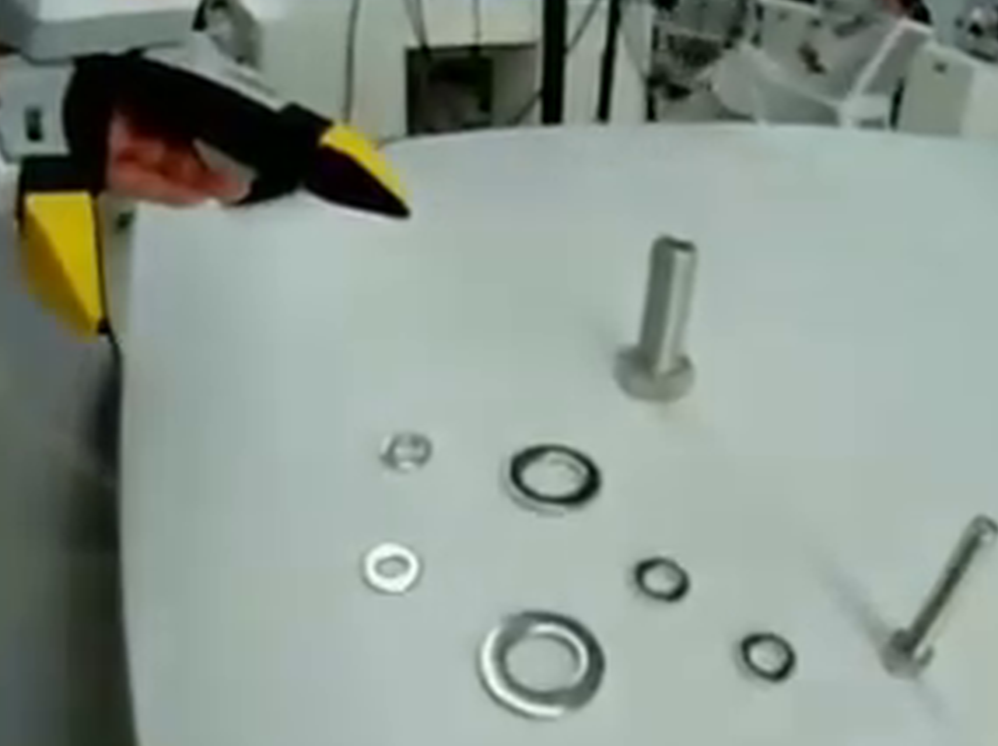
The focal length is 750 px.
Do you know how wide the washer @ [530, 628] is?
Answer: 35 millimeters
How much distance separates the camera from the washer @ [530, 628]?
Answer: 219 millimeters
